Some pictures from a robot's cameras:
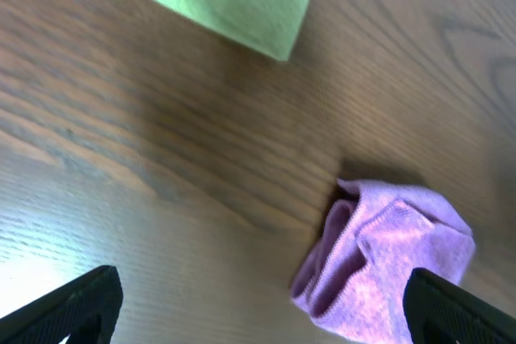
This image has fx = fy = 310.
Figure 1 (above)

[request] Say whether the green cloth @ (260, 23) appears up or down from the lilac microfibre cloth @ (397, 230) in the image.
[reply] up
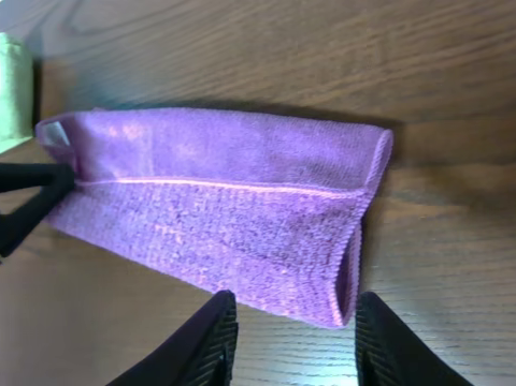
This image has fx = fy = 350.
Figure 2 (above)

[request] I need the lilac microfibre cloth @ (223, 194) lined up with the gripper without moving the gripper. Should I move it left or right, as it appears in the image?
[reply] right
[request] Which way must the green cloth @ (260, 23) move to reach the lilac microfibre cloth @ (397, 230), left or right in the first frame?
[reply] right
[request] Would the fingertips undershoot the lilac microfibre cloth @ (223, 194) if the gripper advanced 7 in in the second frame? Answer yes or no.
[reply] no
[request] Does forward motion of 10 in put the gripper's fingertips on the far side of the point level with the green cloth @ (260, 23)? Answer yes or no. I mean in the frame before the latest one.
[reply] yes
